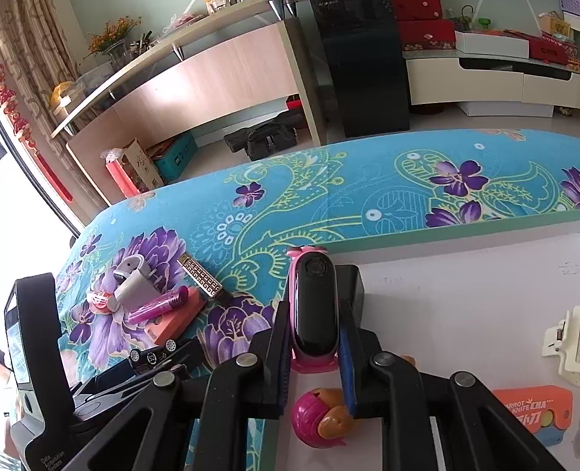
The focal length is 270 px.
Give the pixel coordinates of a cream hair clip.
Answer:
(576,344)

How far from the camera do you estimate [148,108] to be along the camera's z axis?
131.7cm

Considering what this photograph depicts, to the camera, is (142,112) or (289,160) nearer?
(289,160)

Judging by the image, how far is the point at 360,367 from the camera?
0.234 ft

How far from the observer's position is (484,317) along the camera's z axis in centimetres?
14.8

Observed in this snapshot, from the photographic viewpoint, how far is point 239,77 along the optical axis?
1.18 metres

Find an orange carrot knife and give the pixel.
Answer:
(533,414)

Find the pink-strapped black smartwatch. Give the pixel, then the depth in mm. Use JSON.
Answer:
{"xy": [313, 305], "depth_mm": 103}

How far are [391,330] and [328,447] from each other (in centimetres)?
9.3

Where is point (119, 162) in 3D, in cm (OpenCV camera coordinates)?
(-89.4, -37.8, 115.1)

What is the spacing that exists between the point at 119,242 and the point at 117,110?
4.856 ft

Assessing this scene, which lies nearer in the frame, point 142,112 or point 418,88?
point 418,88

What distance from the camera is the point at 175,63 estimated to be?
46.31 inches

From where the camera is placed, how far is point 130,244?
1.213 feet

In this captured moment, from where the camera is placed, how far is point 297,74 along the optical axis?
2.523 ft

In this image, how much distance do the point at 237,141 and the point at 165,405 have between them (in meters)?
1.29

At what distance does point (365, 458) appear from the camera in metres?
0.12

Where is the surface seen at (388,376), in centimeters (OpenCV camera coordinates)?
(2.8, 4.1, 6.5)

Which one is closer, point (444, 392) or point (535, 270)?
point (444, 392)

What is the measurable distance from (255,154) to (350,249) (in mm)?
1098
